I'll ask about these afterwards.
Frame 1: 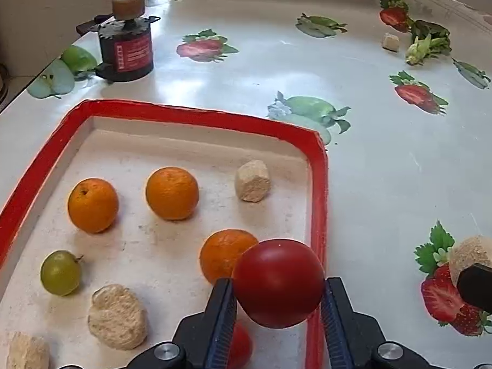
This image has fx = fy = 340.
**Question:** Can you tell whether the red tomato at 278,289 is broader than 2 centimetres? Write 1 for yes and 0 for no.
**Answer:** 1

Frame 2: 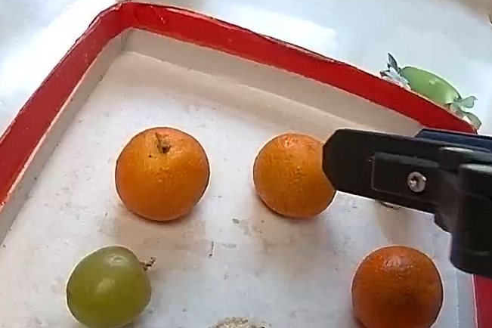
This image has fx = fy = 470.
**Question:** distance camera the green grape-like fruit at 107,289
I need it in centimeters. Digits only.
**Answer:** 14.0

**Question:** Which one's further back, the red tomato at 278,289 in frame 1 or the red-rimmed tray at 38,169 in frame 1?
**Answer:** red-rimmed tray

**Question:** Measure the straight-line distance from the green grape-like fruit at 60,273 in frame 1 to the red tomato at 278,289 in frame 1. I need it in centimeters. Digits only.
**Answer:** 13.6

